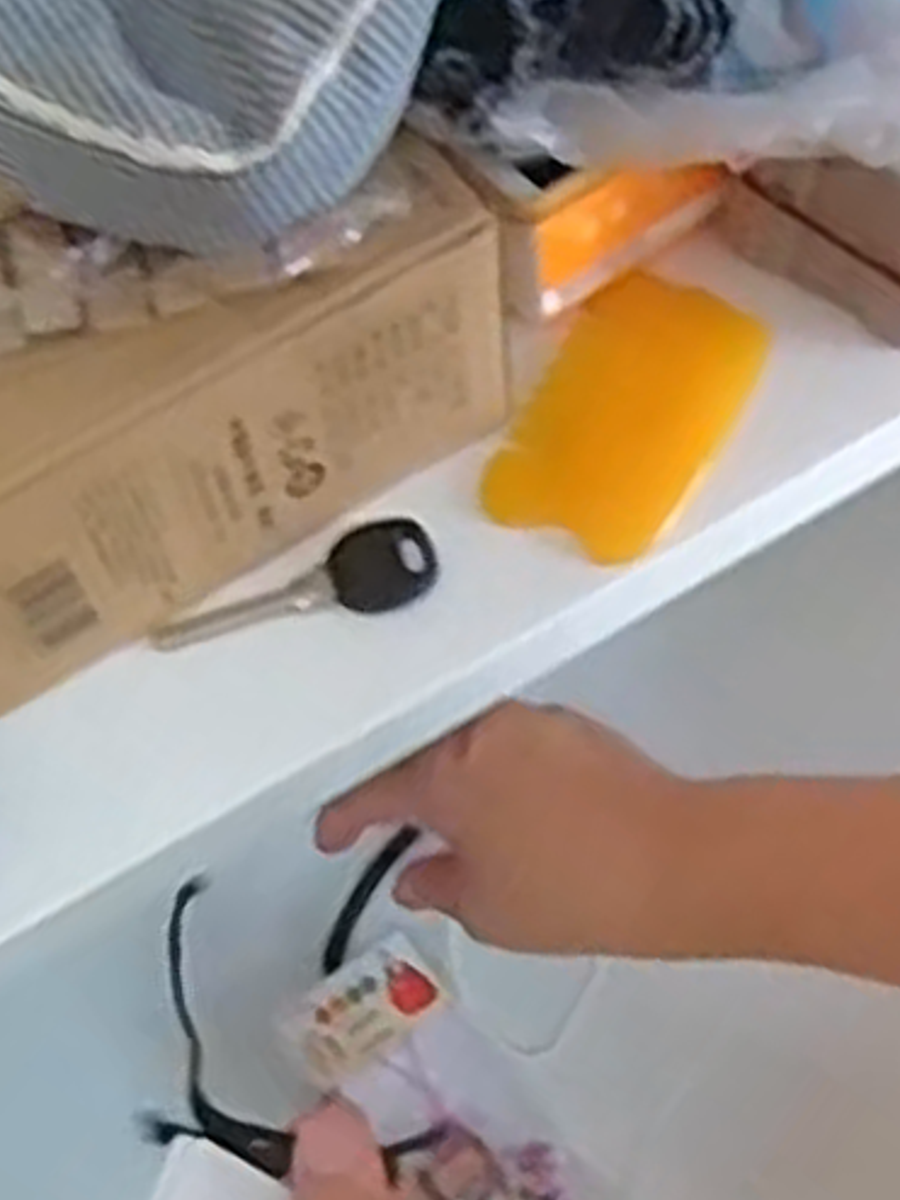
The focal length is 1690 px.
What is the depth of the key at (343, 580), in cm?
44.3
